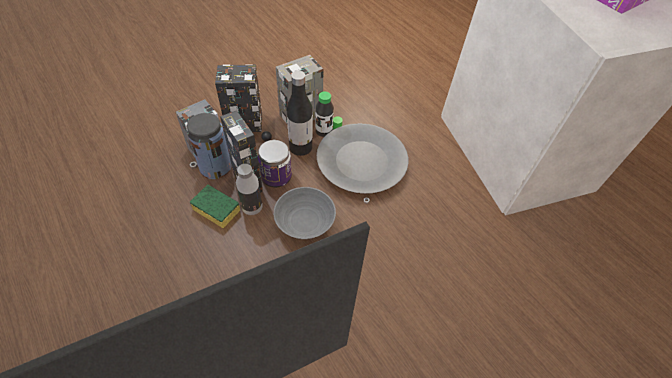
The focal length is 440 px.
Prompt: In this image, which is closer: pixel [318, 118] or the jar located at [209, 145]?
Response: jar located at [209, 145]

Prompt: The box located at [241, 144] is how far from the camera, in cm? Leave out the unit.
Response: 88.2

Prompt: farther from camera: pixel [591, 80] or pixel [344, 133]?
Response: pixel [344, 133]

